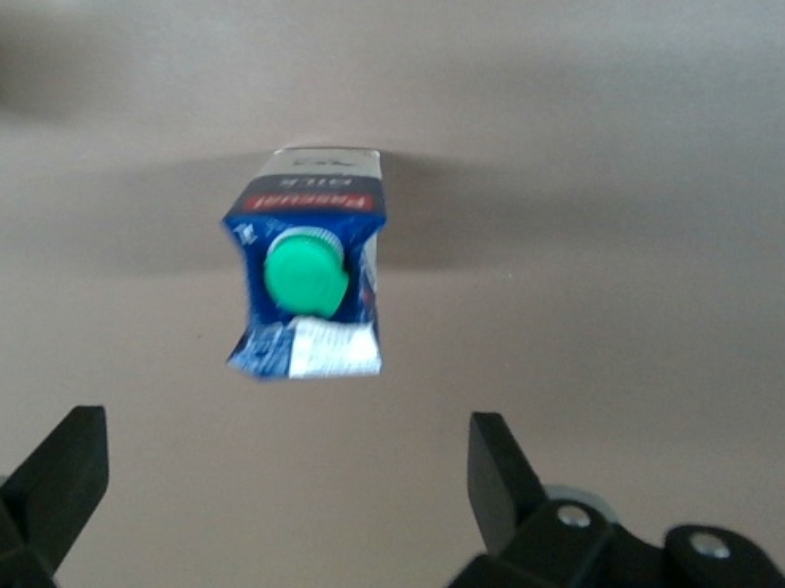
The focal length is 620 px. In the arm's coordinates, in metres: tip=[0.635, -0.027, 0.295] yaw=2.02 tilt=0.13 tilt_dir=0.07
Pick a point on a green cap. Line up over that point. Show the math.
Green cap: at (307, 278)
Spot straight below the gripper: (313, 314)
Gap right in the image ≈ -0.002 m
Gap up in the image ≈ 0.017 m
Image right, in the arm's axes = (cos(yaw), sin(yaw)) = (cos(2.02), sin(2.02)) = (-0.434, 0.901)
Image up, in the arm's axes = (-sin(yaw), cos(yaw)) = (-0.901, -0.434)
Move = gap right · image right + gap up · image up = -0.002 · (-0.434, 0.901) + 0.017 · (-0.901, -0.434) = (-0.014, -0.009) m
Target = tip + move = (0.635, -0.027) + (-0.014, -0.009) = (0.621, -0.036) m
Distance to move = √((-0.014)² + (-0.009)²) = 0.017 m
Lined up before moving (within 0.02 m)? 0.017 < 0.02, so yes
